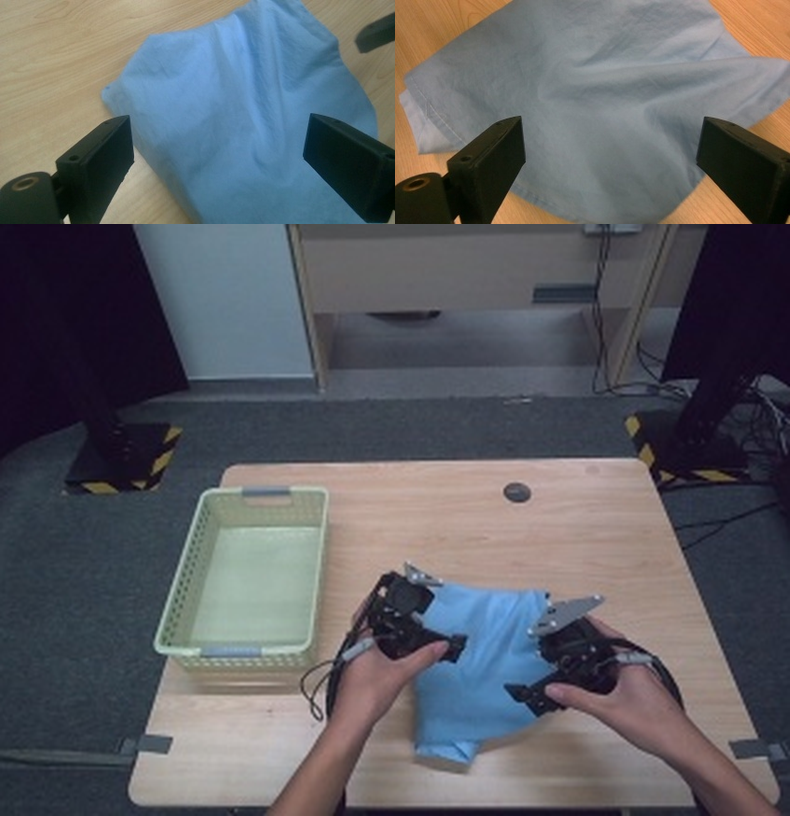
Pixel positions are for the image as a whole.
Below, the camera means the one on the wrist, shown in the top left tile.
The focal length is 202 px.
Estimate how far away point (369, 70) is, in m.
0.241
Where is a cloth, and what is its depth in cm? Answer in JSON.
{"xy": [242, 116], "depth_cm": 17.2}
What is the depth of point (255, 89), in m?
0.184
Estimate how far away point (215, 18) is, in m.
0.234
